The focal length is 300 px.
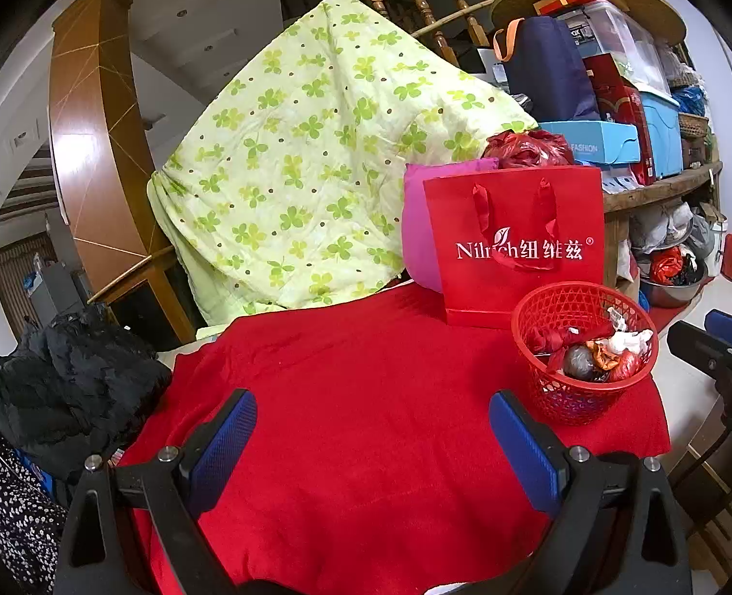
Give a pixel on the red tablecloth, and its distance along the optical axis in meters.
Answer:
[362,387], 0.598 meters

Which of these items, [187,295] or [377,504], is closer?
[377,504]

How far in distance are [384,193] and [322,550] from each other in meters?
1.05

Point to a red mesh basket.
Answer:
[585,358]

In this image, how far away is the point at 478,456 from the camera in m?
0.36

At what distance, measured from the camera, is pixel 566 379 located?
0.28 meters

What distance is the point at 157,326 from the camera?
40.55 inches

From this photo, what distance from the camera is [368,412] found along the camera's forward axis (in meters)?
0.53

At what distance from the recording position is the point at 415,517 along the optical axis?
0.31 metres

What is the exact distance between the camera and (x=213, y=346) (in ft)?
2.71

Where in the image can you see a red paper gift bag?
(516, 248)

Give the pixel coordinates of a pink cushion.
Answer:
[420,228]

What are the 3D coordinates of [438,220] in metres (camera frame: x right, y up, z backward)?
(0.148, 0.160, -0.585)

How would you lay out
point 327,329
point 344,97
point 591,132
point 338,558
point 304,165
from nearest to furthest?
1. point 338,558
2. point 591,132
3. point 327,329
4. point 344,97
5. point 304,165

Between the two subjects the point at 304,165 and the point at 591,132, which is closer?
the point at 591,132

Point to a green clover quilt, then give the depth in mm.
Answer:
[313, 170], 1133 mm

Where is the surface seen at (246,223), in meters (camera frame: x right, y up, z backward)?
(-0.493, 0.309, -1.127)

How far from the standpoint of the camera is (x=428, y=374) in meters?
0.57

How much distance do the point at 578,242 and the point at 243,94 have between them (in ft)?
4.38

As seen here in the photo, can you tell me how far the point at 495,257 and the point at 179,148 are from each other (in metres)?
1.33

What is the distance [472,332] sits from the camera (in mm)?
631

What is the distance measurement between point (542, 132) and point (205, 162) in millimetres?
1234
